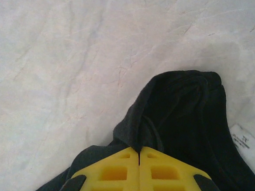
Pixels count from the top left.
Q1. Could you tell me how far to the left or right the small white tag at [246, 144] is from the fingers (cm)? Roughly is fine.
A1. To line the gripper up with the small white tag at [246, 144], it needs to move 10 cm right.

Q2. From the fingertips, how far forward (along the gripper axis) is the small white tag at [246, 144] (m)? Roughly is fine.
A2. Ignoring sideways offset, the small white tag at [246, 144] is ahead of the fingertips along the approach axis by 0.05 m.

